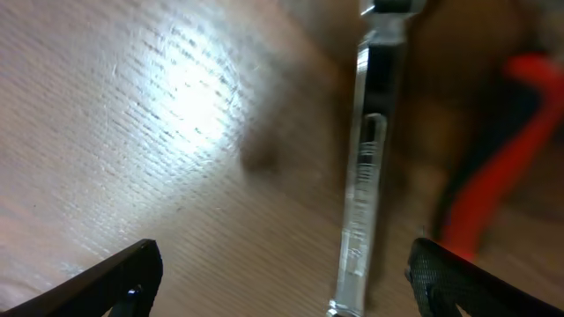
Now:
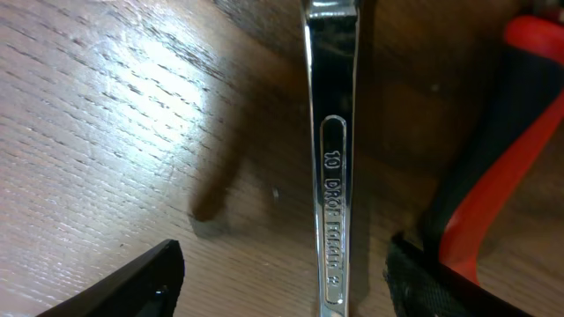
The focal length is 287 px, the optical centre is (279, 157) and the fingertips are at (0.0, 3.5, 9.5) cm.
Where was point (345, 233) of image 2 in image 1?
[370, 211]
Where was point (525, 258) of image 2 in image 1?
[522, 256]
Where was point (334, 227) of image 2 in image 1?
[362, 205]
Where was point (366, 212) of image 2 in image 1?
[388, 198]
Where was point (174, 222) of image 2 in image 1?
[226, 174]
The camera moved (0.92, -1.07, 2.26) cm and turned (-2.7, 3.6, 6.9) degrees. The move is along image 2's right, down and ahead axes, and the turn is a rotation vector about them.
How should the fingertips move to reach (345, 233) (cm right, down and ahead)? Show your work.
Same point in image 1: (370, 211)
Lens distortion: small
With the camera's turn undone = (370, 211) rotated by (2.7, -3.6, -6.9) degrees = (355, 186)
Shift in y = 186 − 233 = -47 px
Pixels from centre = 186 − 157 = 29 px
Depth = (focal length × move down − pixels from centre × move ahead) / shift = (287 × (-1.07) − 29 × 2.26) / (-47) = (-307.09 − 65.54) / (-47) = -372.63 / (-47) = 7.9 cm
Right of the camera = (x − centre x) × depth / focal length = (345 − 279) × 7.9 / 287 = 1.8 cm
Down from the camera = (y − centre y) × depth / focal length = (233 − 157) × 7.9 / 287 = 2.1 cm
Offset = (right, down, depth) − fingertips = (1.8, 2.1, 7.9) − (0.0, 3.5, 9.5) = (1.8, -1.4, -1.6) cm
Between the fingers? no
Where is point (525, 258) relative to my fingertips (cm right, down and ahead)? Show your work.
Same point in image 1: (522, 256)
Lens distortion: small
With the camera's turn undone = (522, 256) rotated by (2.7, -3.6, -6.9) degrees = (498, 210)
Shift in y = 210 − 258 = -48 px
Pixels from centre = 210 − 157 = 53 px
Depth = (focal length × move down − pixels from centre × move ahead) / shift = (287 × (-1.07) − 53 × 2.26) / (-48) = (-307.09 − 119.78) / (-48) = -426.87 / (-48) = 8.9 cm
Right of the camera = (x − centre x) × depth / focal length = (525 − 279) × 8.9 / 287 = 7.6 cm
Down from the camera = (y − centre y) × depth / focal length = (258 − 157) × 8.9 / 287 = 3.1 cm
Offset = (right, down, depth) − fingertips = (7.6, 3.1, 8.9) − (0.0, 3.5, 9.5) = (7.6, -0.4, -0.6) cm
Between the fingers? no
